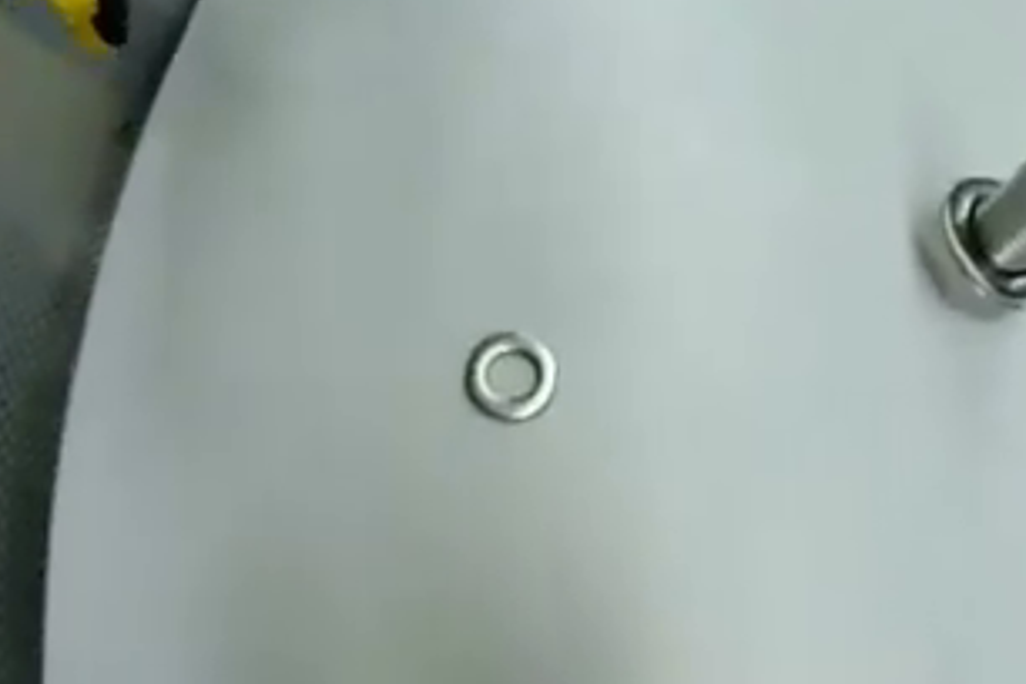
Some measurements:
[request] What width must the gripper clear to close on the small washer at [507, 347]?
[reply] About 1.8 centimeters
